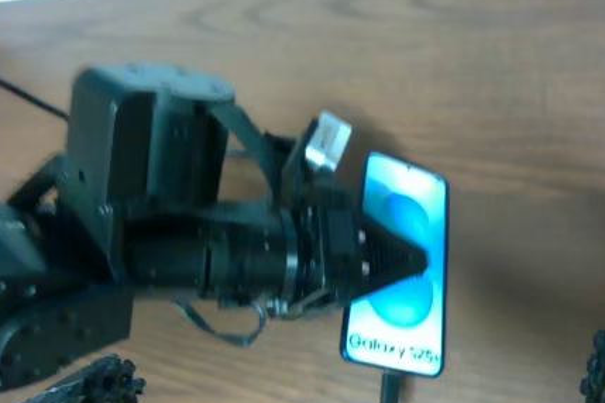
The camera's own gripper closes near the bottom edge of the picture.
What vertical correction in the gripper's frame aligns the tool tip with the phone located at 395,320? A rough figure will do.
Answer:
down by 11 cm
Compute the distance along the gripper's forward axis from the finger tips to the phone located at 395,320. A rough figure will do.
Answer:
17 cm
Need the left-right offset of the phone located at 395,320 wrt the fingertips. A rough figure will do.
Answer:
right by 3 cm
